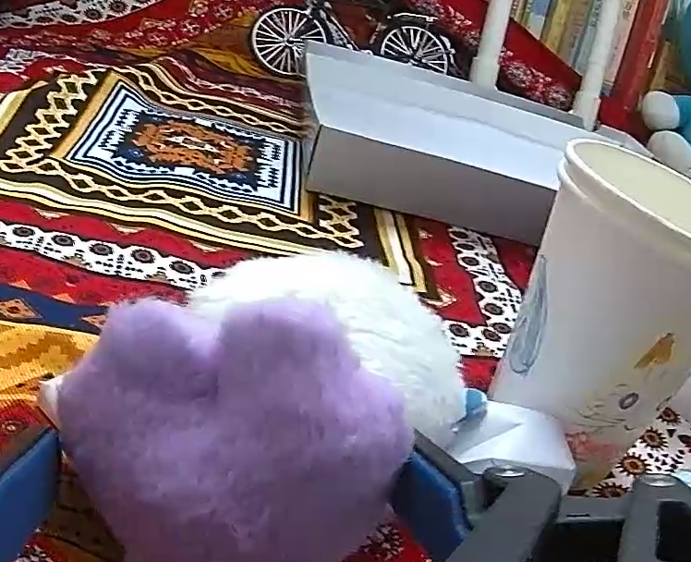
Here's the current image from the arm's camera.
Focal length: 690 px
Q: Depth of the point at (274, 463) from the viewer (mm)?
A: About 130 mm from the camera.
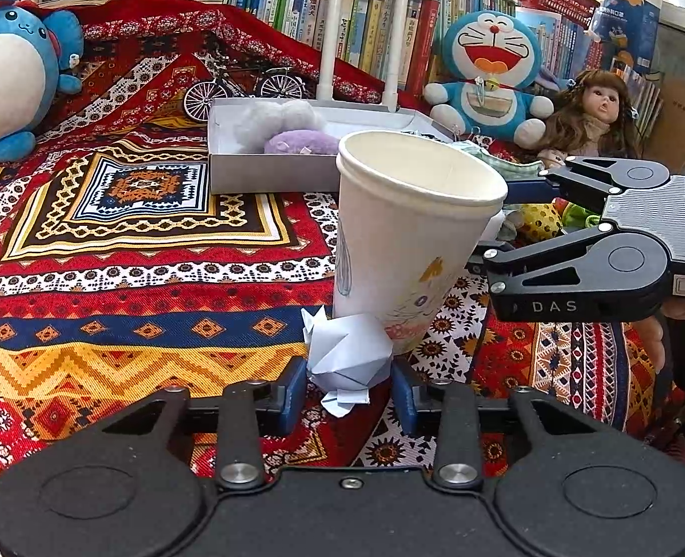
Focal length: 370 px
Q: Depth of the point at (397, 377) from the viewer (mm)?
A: About 124 mm from the camera.
